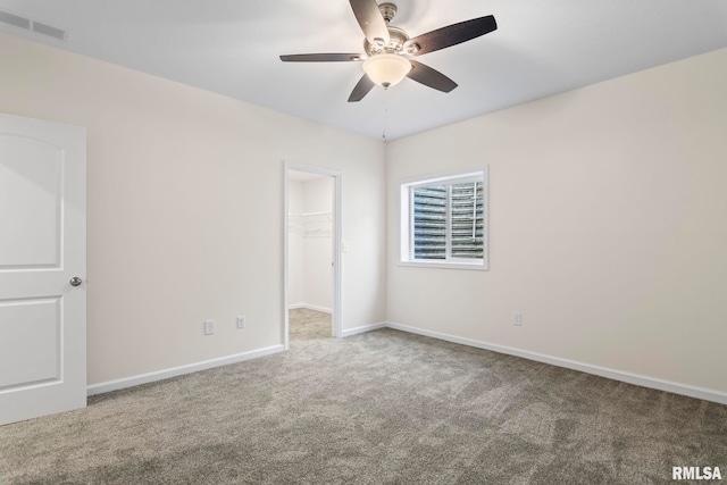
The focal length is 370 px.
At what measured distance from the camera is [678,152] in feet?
9.62

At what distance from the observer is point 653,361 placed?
10.0 ft

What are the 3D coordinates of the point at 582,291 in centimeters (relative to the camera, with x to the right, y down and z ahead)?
(204, 45, 344)

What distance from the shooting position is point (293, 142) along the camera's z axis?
4188 mm

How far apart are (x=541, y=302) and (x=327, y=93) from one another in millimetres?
2950

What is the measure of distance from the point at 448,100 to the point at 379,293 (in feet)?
8.78

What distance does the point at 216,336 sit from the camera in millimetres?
3570

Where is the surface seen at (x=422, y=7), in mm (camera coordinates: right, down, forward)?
(357, -1434, 2250)

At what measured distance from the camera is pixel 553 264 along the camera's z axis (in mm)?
3625

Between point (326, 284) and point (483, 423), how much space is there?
4331 millimetres

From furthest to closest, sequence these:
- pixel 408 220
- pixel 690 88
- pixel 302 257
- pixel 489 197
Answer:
pixel 302 257, pixel 408 220, pixel 489 197, pixel 690 88

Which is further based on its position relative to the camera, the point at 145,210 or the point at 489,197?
the point at 489,197

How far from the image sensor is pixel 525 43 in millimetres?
2639

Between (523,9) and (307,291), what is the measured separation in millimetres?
5596

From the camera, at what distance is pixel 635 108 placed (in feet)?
10.3

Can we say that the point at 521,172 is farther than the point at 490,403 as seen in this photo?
Yes

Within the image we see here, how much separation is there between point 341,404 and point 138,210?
2.31m

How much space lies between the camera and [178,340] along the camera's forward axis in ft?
10.9

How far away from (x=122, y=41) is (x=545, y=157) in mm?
3745

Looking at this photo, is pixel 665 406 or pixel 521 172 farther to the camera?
pixel 521 172

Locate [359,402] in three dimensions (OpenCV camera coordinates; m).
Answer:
(-0.03, 1.20, 2.76)

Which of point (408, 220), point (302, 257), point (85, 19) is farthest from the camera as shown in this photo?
point (302, 257)

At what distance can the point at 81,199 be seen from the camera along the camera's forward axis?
2.69 metres
